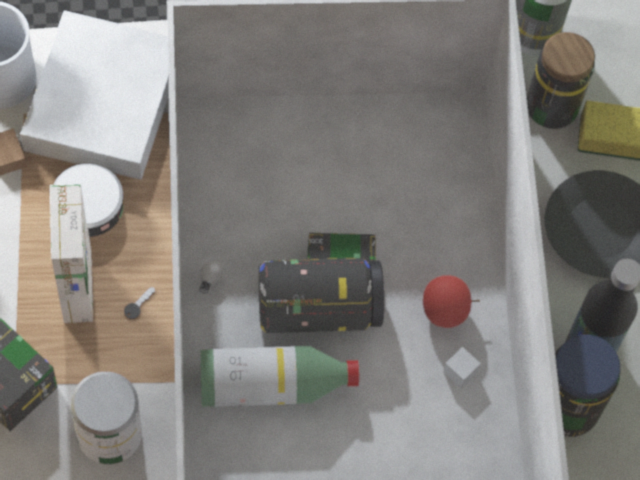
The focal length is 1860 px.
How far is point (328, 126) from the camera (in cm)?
231.5
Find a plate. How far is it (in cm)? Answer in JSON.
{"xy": [595, 221], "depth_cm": 227.8}
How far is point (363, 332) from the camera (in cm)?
220.2
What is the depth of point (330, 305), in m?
2.133
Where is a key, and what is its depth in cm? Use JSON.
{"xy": [136, 306], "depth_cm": 220.1}
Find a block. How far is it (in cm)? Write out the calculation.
Location: (461, 367)
Endpoints: (450, 378), (472, 356)
Apparent span = √((472 - 450)² + (378 - 356)²) = 31 px
True span ≈ 3.6 cm
Depth = focal length × true span / apparent span = 1860 × 3.6 / 31 = 216.0 cm
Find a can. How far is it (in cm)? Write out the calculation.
Location: (106, 417)
Endpoints: (74, 421), (139, 414)
Apparent span = √((139 - 74)² + (421 - 414)²) = 65 px
True span ≈ 7.0 cm
Depth = focal length × true span / apparent span = 1860 × 7.0 / 65 = 200.3 cm
